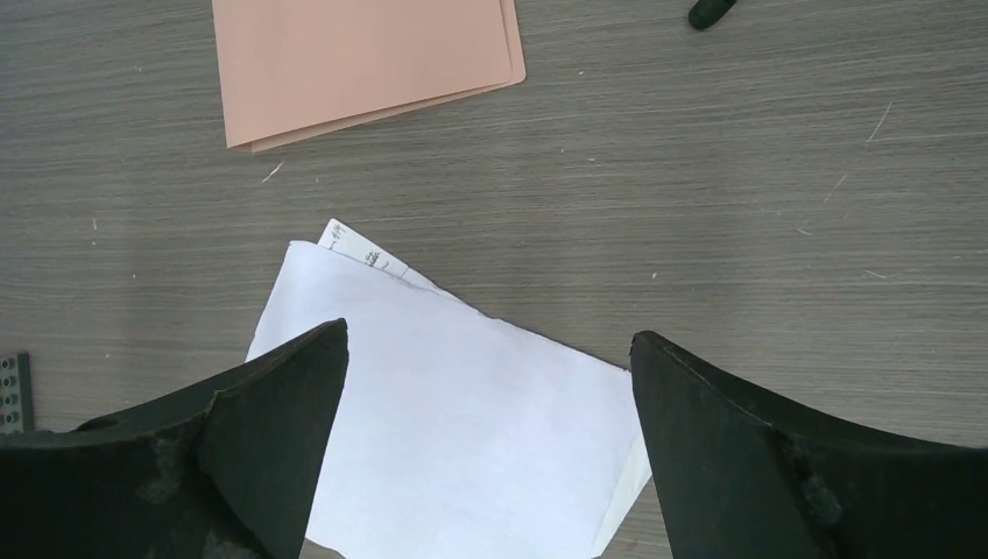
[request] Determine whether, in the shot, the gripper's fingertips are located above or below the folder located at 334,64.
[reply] Below
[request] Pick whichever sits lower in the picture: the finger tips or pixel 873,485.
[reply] Pixel 873,485
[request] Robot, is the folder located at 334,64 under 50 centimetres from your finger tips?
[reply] Yes
